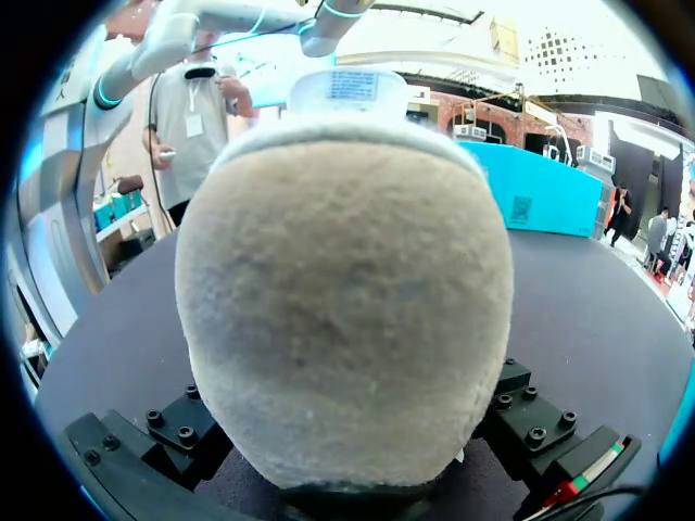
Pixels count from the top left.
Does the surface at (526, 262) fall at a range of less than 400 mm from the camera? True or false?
True.

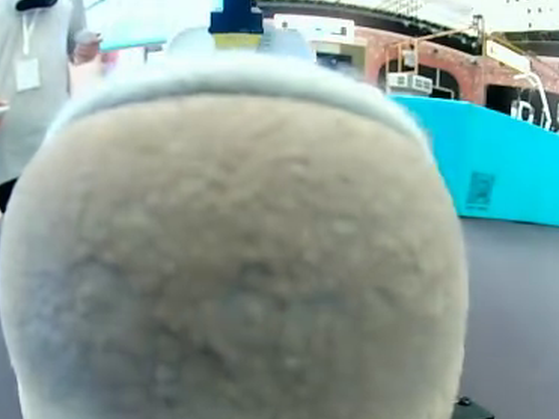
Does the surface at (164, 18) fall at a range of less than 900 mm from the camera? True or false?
False.

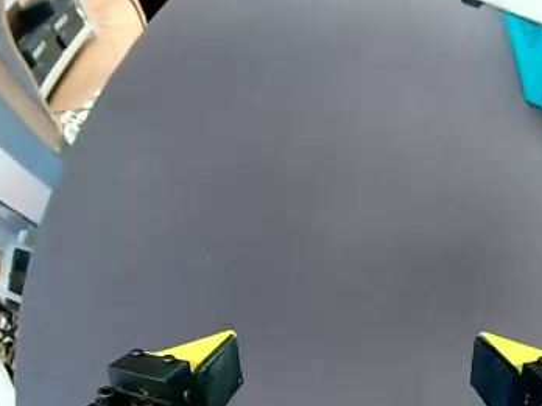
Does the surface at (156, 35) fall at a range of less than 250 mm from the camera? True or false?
False.

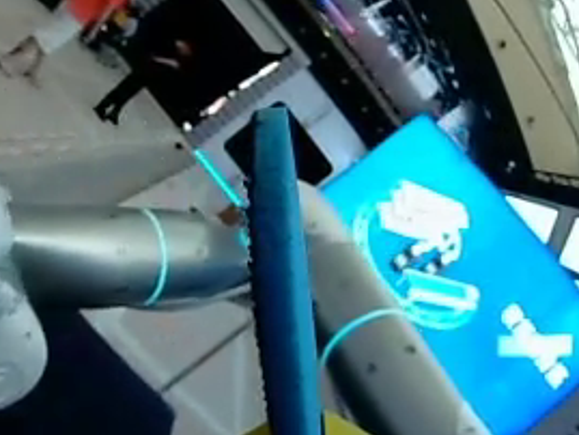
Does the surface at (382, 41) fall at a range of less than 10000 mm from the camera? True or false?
True.

